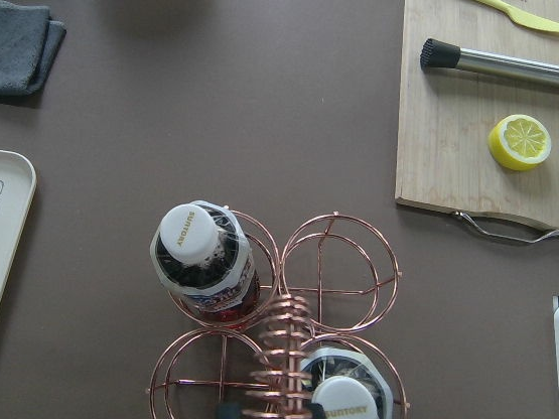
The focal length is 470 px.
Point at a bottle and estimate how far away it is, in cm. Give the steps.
Location: (199, 250)
Opposite edges: (159, 278), (250, 248)
Apparent span = √((250 − 159)² + (278 − 248)²) = 96 px
True span ≈ 6.0 cm
Depth = focal length × true span ÷ apparent span = 470 × 6.0 ÷ 96 = 29.4 cm
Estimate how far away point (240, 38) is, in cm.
56.8
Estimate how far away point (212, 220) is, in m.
0.284
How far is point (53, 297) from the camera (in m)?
0.446
